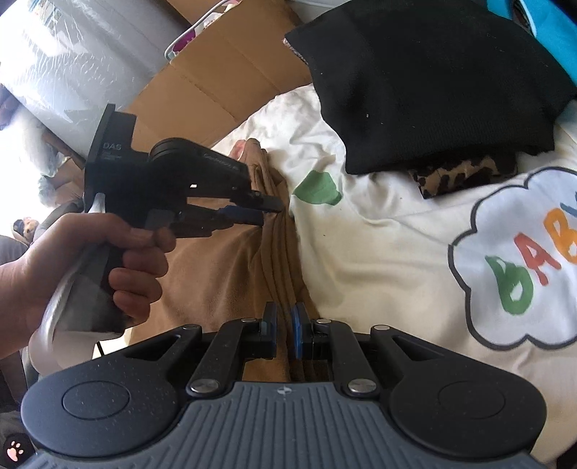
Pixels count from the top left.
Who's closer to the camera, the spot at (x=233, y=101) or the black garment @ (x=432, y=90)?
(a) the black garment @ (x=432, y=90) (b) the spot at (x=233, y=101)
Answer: (a)
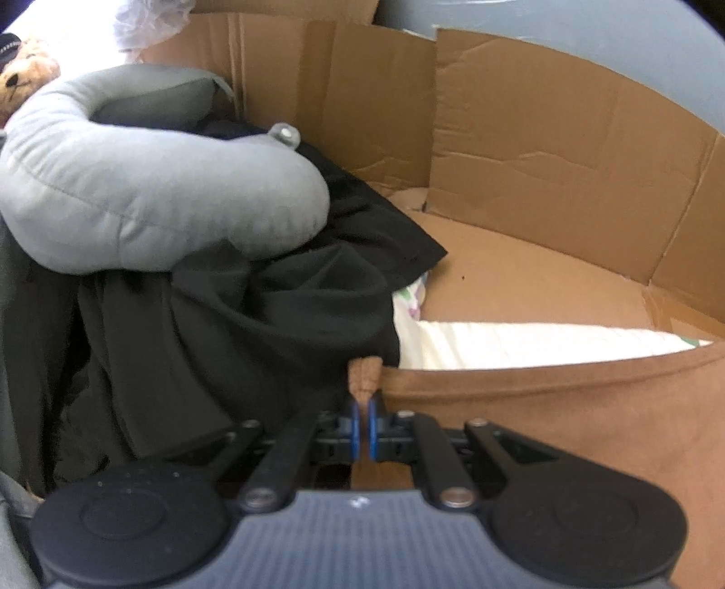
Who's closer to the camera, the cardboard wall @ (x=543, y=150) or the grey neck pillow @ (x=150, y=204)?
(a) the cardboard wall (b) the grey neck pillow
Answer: (b)
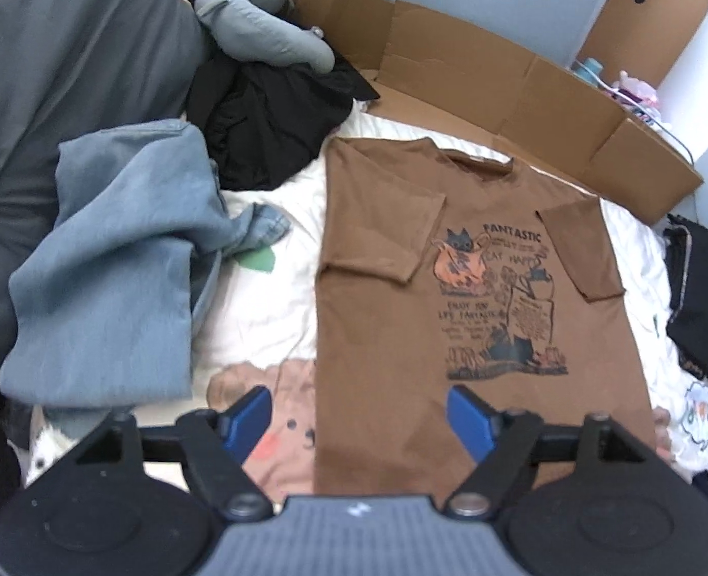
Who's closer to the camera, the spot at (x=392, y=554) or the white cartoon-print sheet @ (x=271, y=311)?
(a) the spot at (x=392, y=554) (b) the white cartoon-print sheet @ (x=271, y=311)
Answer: (a)
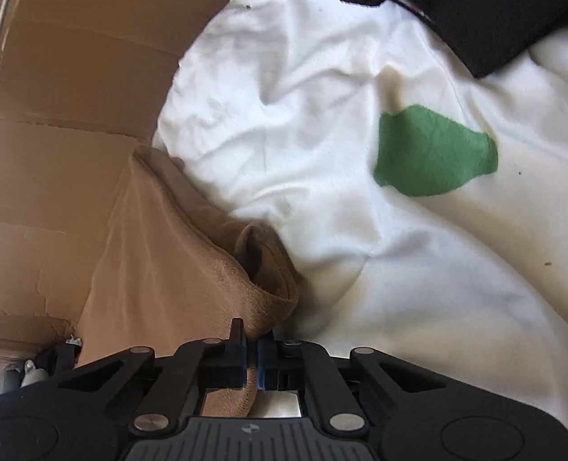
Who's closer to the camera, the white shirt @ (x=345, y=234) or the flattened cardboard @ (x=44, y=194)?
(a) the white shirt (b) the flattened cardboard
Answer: (a)
